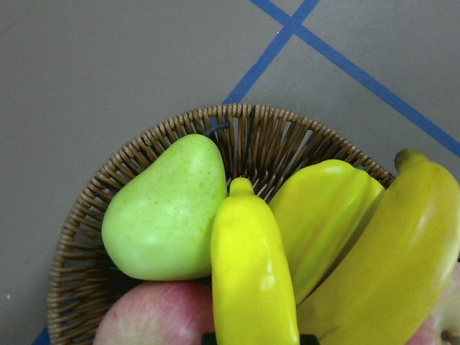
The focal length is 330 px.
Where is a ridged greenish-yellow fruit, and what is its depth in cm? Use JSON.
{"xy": [323, 208], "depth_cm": 18.3}
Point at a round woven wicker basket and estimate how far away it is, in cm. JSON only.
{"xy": [287, 140], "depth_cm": 22.8}
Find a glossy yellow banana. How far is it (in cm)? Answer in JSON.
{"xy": [252, 266], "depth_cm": 14.0}
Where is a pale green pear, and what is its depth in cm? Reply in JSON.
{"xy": [162, 215], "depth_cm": 17.1}
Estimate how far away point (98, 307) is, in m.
0.215
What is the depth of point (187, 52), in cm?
26.2
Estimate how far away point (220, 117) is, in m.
0.216
